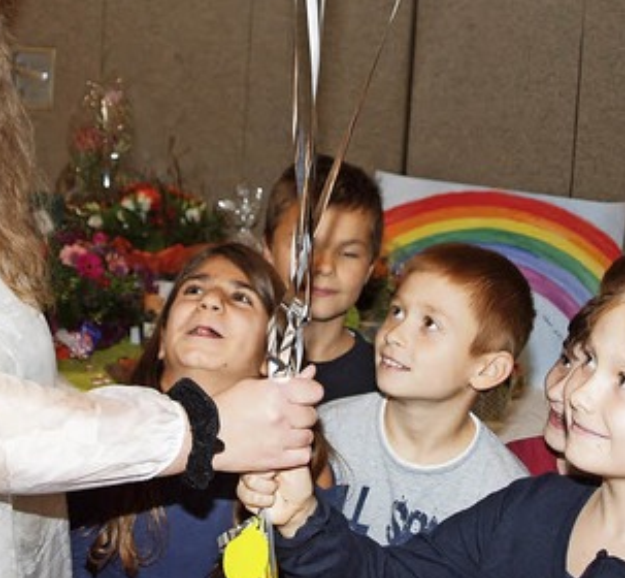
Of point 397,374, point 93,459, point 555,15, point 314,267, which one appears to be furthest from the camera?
point 555,15

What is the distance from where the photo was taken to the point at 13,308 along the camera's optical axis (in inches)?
58.8

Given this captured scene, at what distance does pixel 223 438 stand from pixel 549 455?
1.39 meters

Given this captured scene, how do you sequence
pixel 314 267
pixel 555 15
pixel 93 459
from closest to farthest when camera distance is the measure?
pixel 93 459
pixel 314 267
pixel 555 15

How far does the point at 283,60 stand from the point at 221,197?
50 centimetres

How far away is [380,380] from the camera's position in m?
1.94

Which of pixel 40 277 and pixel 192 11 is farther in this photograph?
pixel 192 11

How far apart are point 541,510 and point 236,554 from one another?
397 mm

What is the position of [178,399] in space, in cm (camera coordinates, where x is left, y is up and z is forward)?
(14, -12, 137)

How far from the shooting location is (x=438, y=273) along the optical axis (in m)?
2.00

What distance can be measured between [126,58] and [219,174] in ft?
1.74

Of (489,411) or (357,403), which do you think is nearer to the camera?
(357,403)

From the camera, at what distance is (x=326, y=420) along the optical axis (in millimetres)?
2050

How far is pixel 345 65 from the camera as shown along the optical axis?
4.11m

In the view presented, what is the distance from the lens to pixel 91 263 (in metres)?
3.02

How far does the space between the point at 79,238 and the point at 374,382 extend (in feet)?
3.49

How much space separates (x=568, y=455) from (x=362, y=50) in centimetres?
279

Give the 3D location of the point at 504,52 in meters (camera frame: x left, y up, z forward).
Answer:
(-0.58, 0.72, 3.94)

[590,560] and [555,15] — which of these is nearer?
[590,560]

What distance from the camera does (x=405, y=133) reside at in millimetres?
4093

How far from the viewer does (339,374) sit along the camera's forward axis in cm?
246

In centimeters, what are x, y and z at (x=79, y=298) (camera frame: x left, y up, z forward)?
(54, -2, 297)

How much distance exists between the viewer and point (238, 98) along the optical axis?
4254 millimetres
